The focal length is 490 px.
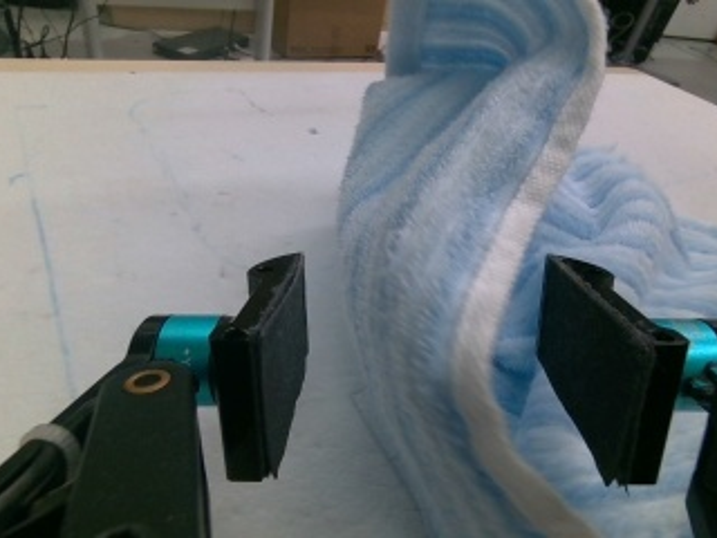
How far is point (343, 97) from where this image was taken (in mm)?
344

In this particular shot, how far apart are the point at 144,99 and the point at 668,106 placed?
51.0cm

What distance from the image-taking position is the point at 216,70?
1.112ft

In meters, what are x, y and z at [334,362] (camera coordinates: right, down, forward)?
(-0.008, 0.031, 0.163)

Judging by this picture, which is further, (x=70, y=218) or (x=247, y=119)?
(x=247, y=119)

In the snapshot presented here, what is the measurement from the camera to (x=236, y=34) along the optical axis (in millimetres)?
2185

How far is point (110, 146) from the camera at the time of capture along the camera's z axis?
241mm

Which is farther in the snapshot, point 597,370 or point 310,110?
point 310,110

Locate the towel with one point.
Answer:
(462, 202)

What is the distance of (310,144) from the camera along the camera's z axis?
28.1 centimetres

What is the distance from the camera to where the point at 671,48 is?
12.259 ft

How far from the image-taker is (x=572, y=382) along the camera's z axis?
8.7 centimetres

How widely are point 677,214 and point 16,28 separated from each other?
5.132ft

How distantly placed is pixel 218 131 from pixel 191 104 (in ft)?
0.120

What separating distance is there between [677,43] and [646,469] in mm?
4951

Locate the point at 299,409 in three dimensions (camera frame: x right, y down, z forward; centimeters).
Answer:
(-1.8, 4.2, 14.7)

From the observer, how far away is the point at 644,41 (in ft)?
10.182

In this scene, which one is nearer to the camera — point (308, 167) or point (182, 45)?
point (308, 167)
